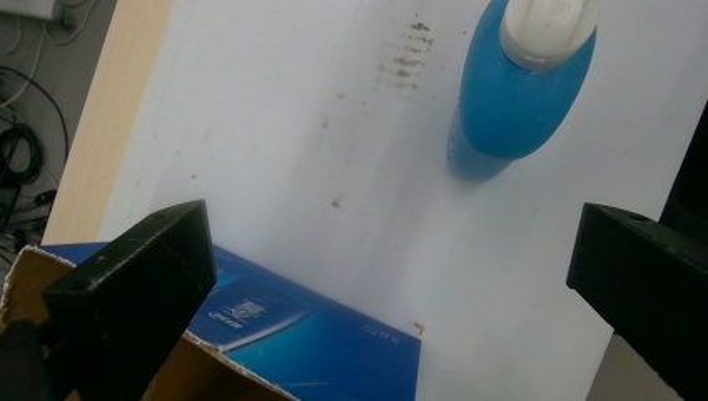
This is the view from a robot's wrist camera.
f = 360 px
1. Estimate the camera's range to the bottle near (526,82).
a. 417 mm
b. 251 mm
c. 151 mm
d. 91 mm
c
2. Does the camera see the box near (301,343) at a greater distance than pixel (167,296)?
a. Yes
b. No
a
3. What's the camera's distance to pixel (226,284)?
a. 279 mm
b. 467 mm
a
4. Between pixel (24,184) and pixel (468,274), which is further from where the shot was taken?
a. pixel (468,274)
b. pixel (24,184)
b
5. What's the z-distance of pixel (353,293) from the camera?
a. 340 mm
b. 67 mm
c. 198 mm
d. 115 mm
a
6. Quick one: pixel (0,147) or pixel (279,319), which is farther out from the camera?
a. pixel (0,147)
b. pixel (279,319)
a
